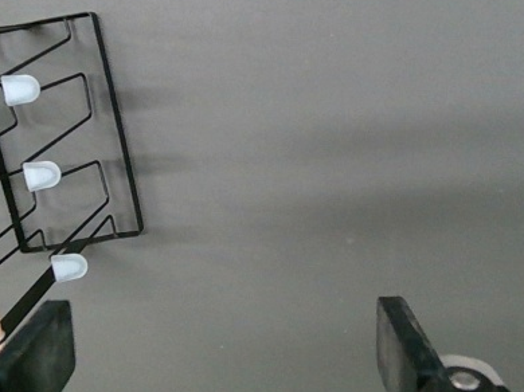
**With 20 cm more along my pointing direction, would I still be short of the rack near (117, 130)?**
Yes.

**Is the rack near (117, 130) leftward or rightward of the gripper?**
left

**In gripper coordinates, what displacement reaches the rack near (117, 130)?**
Left by 12.9 cm / up by 3.7 cm / forward by 35.0 cm.

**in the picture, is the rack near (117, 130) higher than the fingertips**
Yes.

